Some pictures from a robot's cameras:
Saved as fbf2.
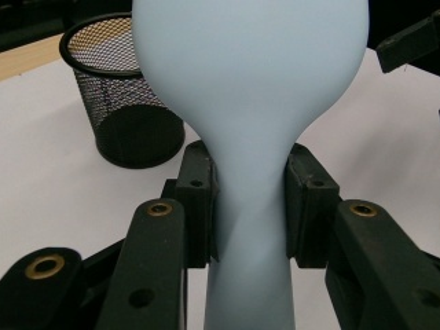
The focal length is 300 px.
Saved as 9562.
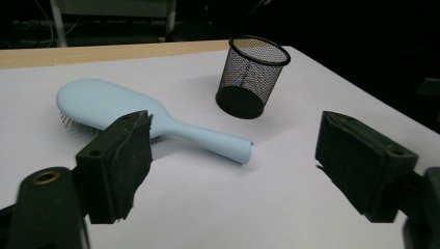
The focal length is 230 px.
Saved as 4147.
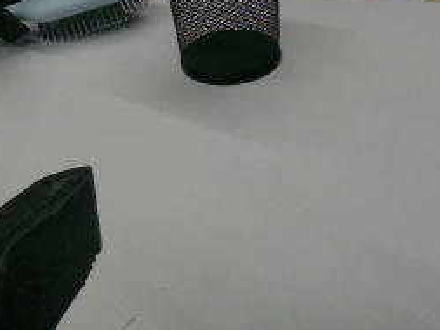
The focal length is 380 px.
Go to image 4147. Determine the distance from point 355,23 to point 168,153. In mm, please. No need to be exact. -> 223 millimetres
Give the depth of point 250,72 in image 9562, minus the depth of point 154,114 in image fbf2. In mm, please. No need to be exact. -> 71 millimetres
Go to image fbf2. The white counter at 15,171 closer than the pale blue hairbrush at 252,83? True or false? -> false
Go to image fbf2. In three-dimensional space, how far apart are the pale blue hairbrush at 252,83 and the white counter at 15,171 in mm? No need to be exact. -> 251 millimetres
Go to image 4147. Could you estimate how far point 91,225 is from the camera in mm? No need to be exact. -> 84 millimetres
